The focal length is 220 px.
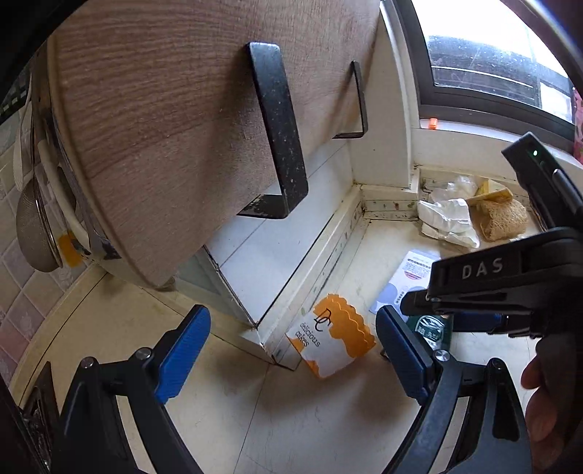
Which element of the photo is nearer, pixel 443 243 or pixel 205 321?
pixel 205 321

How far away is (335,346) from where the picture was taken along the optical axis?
0.468ft

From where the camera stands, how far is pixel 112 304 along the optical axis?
31.9 cm

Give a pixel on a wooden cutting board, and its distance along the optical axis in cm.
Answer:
(182, 109), 5.2 cm

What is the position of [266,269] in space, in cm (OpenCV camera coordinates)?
(-1.9, 1.8, 18.1)

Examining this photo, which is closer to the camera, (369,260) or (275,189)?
(275,189)

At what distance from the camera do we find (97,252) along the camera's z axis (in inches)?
7.15

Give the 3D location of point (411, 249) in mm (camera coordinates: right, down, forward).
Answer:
(152, 2, 253)

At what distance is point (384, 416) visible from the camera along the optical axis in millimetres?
125

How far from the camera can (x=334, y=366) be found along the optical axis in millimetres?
144

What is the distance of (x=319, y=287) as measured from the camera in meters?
0.236

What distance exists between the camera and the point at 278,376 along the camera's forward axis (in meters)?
0.177

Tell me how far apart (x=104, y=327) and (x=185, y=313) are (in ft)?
0.699

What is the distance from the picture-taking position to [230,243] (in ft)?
0.469

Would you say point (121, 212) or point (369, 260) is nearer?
point (121, 212)

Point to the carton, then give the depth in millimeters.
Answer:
(431,328), 139 millimeters

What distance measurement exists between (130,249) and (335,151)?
256mm

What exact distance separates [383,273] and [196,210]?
215 mm

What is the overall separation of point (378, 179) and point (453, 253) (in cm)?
15.4
